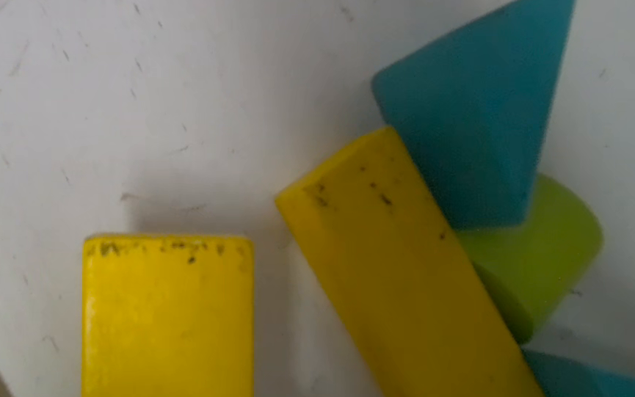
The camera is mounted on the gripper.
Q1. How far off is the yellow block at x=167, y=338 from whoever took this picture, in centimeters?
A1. 8.0 centimeters from the camera.

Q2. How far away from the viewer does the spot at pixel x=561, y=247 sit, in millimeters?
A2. 142 millimeters.

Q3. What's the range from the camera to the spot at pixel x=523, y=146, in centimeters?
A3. 12.2 centimeters, roughly.

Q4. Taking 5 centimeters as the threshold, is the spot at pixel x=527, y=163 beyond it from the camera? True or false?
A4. True

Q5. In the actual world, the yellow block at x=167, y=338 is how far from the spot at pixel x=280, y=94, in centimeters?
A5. Approximately 6.9 centimeters.

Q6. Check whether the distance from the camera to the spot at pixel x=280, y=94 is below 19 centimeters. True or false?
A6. True

